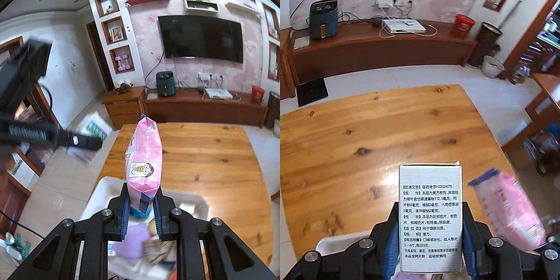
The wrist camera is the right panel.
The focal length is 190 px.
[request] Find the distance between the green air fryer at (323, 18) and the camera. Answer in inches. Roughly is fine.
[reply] About 31 inches.
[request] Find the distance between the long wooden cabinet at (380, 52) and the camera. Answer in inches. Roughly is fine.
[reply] About 49 inches.
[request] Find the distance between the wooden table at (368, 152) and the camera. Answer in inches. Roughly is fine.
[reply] About 17 inches.
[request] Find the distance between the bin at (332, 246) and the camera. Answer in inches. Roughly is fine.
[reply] About 11 inches.
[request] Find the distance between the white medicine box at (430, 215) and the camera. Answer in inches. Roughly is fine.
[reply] About 4 inches.
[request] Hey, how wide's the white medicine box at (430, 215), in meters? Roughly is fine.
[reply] About 0.03 meters.
